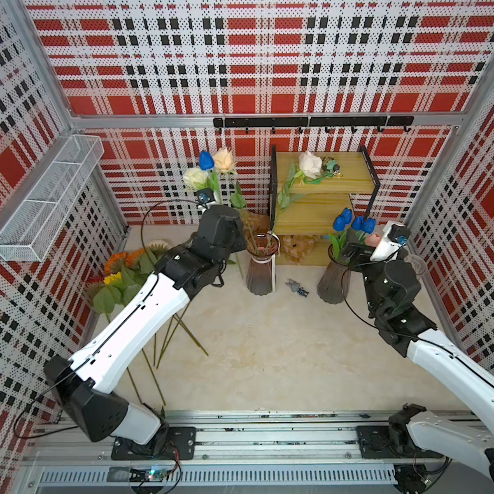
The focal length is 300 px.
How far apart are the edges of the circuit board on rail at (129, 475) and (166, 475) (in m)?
0.11
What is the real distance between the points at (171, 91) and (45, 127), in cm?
36.0
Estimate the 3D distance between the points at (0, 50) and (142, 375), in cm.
86.9
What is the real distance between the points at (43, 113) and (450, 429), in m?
1.21
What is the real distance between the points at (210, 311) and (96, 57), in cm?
78.5
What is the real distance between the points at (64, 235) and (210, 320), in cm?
51.6
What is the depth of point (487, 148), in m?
0.86
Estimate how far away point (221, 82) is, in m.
0.85
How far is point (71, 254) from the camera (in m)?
0.95
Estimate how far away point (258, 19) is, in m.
0.74
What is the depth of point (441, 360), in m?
0.50
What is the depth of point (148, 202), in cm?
121.5
